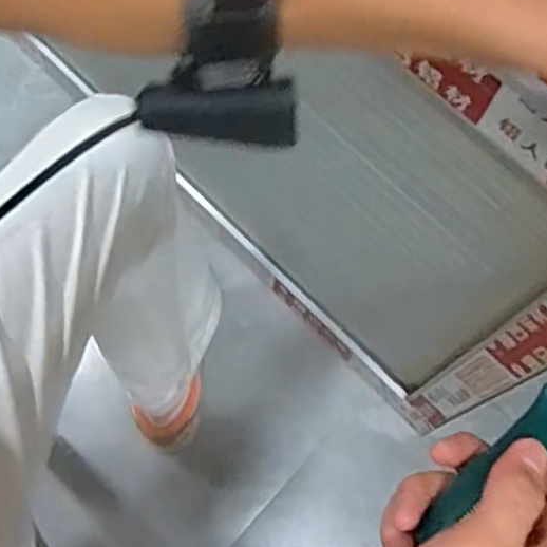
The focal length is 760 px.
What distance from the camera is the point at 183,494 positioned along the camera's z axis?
3.273 ft

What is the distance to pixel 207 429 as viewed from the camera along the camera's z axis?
101.2cm

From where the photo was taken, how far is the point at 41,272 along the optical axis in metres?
0.587

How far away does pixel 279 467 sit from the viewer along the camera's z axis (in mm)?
978

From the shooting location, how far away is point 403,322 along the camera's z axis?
915mm

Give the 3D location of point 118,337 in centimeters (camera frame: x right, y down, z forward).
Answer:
(-15.1, 5.9, 77.5)

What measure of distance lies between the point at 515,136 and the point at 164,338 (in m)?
0.484

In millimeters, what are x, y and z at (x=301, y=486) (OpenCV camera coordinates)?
(36, 252, 967)

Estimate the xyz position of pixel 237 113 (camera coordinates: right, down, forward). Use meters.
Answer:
(-0.016, -0.071, 0.328)

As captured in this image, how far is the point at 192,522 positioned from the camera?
0.985 metres

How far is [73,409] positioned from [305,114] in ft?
1.659

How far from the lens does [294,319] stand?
39.66 inches

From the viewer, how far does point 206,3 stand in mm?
279

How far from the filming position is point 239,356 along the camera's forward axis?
3.347 feet

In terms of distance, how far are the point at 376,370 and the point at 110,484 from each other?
36.2 centimetres

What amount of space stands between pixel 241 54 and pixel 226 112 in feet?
0.105

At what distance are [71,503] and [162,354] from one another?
286mm
